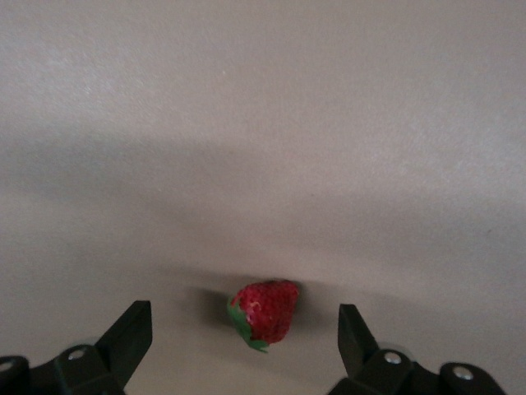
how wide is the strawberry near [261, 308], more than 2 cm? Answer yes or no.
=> yes
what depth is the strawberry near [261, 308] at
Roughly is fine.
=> The strawberry near [261, 308] sits about 15 cm away.
